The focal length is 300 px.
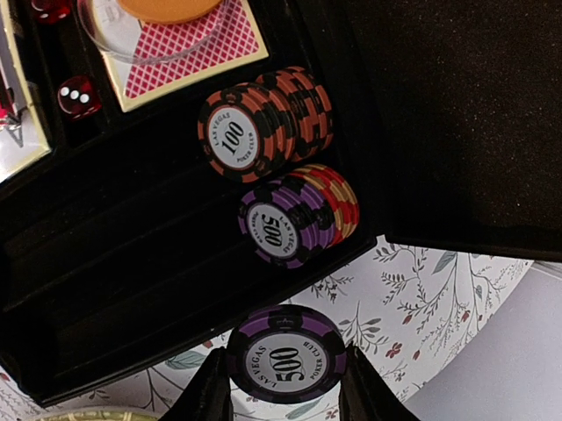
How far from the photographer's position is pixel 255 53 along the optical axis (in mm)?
113

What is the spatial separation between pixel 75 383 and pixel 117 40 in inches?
6.09

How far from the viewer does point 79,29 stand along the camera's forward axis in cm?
9.0

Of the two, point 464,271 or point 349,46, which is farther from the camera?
point 464,271

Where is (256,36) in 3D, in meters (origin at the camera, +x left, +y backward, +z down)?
(0.011, -0.111, -0.072)

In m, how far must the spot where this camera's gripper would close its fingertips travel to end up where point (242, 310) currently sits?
0.042

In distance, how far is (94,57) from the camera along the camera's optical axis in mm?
94

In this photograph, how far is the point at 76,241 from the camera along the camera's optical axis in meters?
0.114

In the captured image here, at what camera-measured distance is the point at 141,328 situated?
0.124 meters

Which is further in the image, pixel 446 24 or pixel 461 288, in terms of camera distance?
pixel 461 288

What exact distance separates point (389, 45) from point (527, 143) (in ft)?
0.223

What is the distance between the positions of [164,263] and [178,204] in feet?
0.093

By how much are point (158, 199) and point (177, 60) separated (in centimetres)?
6.1

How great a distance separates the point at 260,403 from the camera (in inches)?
7.33

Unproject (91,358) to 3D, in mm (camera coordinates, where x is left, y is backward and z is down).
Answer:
(94, -114, 74)

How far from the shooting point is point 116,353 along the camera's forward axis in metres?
0.116

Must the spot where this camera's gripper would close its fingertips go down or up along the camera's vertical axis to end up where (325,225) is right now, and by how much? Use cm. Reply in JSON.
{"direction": "up", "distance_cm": 4.5}

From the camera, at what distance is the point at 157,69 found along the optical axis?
0.100 metres

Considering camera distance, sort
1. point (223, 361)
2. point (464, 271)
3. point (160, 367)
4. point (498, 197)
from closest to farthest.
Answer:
point (223, 361), point (498, 197), point (160, 367), point (464, 271)

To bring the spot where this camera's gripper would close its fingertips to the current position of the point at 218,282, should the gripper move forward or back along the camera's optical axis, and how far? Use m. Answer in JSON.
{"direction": "forward", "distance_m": 0.045}

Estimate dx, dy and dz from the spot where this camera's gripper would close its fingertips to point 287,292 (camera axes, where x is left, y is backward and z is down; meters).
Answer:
(-0.001, -0.041, -0.014)

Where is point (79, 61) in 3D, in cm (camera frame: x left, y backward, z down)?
(8.6, -9.6, -6.2)

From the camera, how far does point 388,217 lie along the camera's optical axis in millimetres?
139

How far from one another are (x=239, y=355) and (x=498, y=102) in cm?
12.8

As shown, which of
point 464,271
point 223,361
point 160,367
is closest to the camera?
point 223,361

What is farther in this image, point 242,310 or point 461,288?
point 461,288

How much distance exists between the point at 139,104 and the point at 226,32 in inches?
1.80
